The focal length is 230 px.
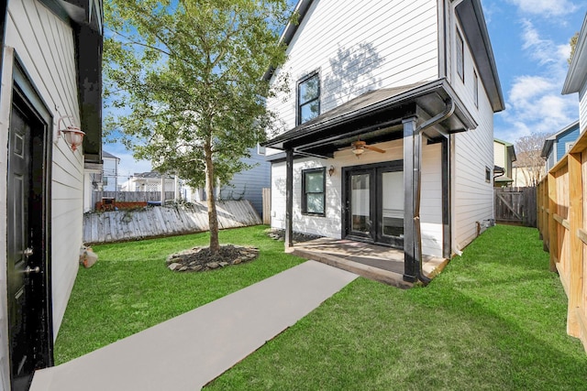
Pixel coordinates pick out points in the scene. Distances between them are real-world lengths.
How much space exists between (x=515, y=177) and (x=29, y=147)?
31.8m

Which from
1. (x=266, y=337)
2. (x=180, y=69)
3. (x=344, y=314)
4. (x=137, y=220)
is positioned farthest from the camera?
(x=137, y=220)

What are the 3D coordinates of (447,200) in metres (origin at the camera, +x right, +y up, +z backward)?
(2.97, -0.09, -4.53)

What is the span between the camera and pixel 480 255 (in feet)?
16.4

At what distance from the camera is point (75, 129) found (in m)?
2.89

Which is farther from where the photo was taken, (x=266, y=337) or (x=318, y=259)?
(x=318, y=259)

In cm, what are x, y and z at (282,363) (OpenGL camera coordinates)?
(-9, -142, -199)

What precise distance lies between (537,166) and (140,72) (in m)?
27.9

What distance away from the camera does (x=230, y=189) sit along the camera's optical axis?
11062mm

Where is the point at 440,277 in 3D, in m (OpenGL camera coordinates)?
(2.37, -1.33, -3.78)

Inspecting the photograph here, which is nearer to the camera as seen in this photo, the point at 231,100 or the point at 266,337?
the point at 266,337

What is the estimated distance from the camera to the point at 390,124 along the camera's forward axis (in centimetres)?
397

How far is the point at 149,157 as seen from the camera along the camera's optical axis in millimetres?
5199

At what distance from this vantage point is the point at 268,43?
16.5 feet

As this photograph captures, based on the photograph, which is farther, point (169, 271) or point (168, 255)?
point (168, 255)

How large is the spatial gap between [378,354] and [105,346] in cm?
253

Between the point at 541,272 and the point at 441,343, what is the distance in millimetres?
3285

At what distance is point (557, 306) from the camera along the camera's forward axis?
282 centimetres

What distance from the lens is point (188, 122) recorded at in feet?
15.8

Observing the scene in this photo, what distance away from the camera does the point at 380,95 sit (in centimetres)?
436

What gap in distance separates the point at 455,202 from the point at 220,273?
16.1 ft

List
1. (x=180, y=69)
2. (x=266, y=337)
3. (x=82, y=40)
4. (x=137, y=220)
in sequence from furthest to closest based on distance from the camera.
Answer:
(x=137, y=220) > (x=180, y=69) > (x=82, y=40) > (x=266, y=337)

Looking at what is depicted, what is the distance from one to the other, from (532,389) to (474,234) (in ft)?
20.3
